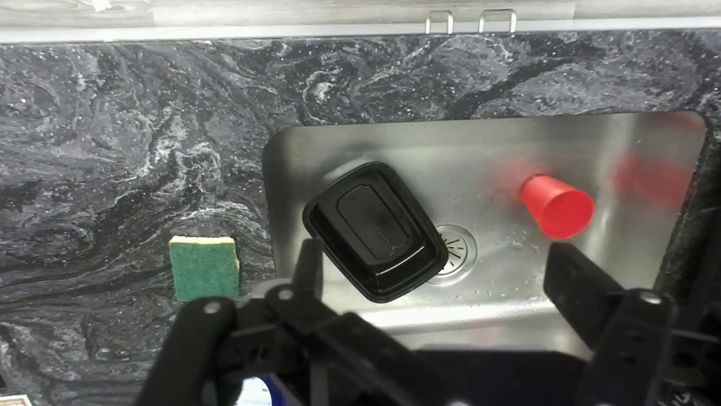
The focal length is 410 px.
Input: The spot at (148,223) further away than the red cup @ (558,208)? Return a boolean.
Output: False
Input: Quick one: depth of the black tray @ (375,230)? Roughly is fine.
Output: Roughly 64 centimetres.
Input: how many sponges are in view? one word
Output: One
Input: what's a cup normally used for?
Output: It's used for holding drinks.
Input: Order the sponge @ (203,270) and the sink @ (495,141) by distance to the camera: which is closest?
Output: The sponge.
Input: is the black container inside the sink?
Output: Yes, it's in the sink
